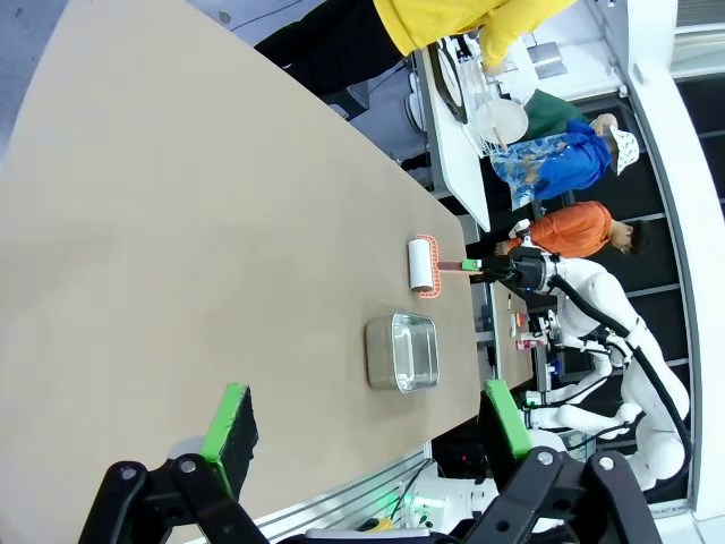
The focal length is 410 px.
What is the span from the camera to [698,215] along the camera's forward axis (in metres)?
2.941

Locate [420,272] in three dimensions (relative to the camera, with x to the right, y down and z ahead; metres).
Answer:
(0.118, -0.011, 0.816)

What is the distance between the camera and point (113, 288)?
30.0 cm

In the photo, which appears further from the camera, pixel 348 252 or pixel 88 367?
pixel 348 252

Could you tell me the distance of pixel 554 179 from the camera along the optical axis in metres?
1.959

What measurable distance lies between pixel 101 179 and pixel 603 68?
4633 millimetres

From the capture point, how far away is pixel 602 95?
12.129 ft

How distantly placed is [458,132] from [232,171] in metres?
1.329

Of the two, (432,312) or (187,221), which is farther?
(432,312)

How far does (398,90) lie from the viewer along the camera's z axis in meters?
3.246

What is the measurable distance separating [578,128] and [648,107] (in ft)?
7.700

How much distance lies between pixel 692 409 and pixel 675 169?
2338mm

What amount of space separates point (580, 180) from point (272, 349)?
6.670 feet

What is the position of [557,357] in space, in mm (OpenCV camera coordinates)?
(2349, 950, 4489)

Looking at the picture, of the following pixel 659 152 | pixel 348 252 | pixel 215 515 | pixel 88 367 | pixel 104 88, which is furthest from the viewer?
pixel 659 152

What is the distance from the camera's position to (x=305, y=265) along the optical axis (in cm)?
53.7

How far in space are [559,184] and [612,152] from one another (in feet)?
1.162

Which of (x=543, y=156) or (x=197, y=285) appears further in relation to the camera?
(x=543, y=156)

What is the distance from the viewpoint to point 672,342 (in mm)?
3205

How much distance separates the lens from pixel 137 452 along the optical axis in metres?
0.286

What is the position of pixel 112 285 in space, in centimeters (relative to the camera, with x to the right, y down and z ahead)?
(-20.7, 0.6, 30.0)

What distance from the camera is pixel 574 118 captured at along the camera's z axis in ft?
6.930

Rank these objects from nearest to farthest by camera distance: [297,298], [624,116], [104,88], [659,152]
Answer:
[104,88], [297,298], [659,152], [624,116]
